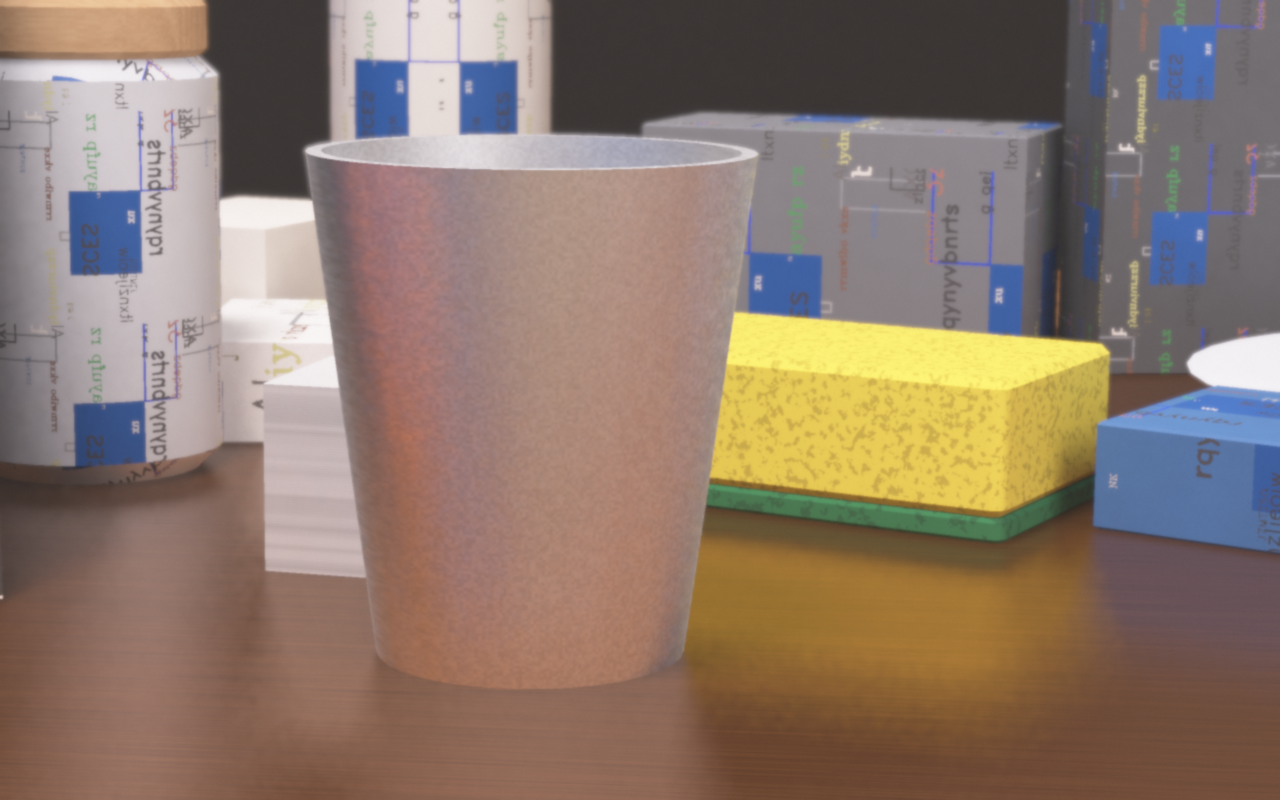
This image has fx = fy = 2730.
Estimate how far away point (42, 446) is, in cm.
68.9
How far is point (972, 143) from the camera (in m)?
0.874
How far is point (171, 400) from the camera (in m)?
0.697
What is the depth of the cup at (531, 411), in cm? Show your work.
True size: about 7.2 cm
Endpoints: (342, 411), (719, 411)
Size in the image = 719 - 342 = 377 px
Depth = focal length * true size / size in the image = 2730 * 7.2 / 377 = 52.1 cm
